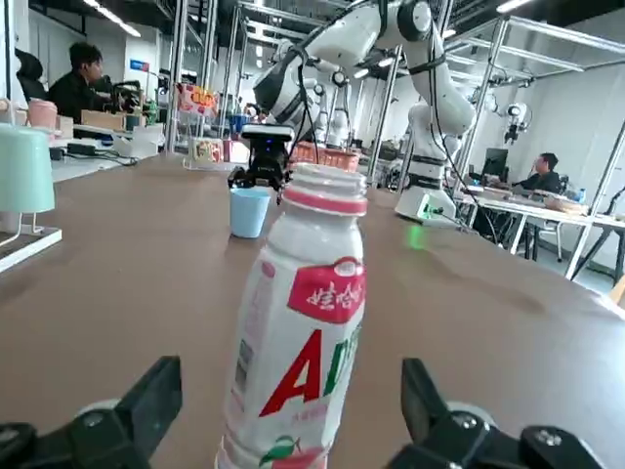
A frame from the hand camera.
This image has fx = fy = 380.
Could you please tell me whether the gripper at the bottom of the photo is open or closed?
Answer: It is open.
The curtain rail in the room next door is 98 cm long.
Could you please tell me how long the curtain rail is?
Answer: 98 cm.
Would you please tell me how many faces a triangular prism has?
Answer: A triangular prism has five faces.
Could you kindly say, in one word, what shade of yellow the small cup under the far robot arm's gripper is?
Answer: Blue
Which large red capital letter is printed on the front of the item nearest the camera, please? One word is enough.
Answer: A
I need to know if the bottle at pixel (298,323) is closer than 4 in to the camera. Return JSON.
Answer: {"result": false}
